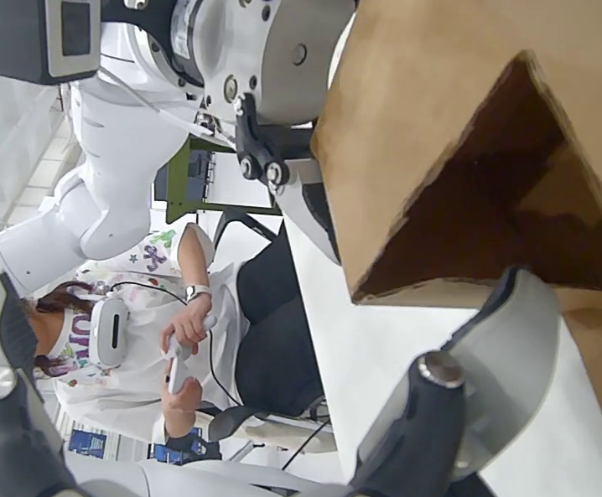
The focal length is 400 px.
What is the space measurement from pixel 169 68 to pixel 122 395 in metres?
0.87

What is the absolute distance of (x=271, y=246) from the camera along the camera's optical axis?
2.806 feet

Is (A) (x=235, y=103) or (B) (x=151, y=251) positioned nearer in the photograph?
(A) (x=235, y=103)

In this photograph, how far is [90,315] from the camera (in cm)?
89.0

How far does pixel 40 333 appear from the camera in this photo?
2.727ft

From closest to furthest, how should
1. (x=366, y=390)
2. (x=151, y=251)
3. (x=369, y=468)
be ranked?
(x=369, y=468)
(x=366, y=390)
(x=151, y=251)

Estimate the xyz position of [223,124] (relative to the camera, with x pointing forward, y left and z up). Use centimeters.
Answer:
(19.0, 3.7, 6.1)

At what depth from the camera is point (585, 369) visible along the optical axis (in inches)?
5.64

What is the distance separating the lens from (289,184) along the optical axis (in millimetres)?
168

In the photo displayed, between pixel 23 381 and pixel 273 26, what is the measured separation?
14.2 cm

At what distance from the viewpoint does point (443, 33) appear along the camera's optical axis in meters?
0.09

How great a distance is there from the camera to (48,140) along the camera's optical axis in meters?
5.65

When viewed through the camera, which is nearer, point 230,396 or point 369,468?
point 369,468

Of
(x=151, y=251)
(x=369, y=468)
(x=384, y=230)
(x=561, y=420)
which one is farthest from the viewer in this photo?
(x=151, y=251)

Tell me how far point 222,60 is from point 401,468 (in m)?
0.17

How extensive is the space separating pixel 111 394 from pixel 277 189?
895mm

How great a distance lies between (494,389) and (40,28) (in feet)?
0.50

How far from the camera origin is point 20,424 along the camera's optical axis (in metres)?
0.07

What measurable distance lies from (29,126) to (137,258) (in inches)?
239.39

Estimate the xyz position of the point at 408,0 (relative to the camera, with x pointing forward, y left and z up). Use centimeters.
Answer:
(10.1, -2.7, 6.2)

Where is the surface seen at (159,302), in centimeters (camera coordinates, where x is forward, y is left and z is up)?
(91.6, 33.6, -12.8)

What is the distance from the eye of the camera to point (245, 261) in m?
0.99
